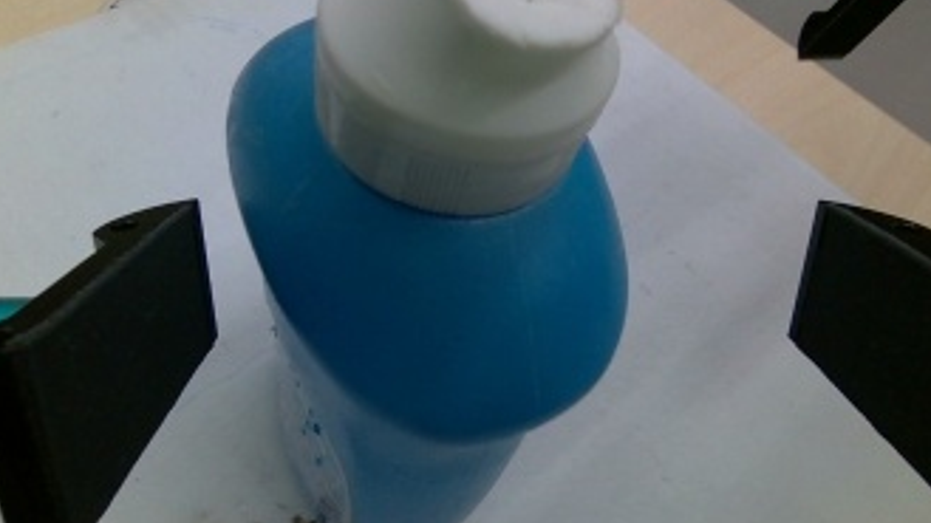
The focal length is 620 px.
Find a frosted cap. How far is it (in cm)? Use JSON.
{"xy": [471, 9], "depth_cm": 5.1}
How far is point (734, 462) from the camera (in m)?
0.24
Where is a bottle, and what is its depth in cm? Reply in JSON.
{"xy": [428, 204], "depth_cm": 6.6}
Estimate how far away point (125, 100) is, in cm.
28.5
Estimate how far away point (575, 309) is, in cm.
7.6
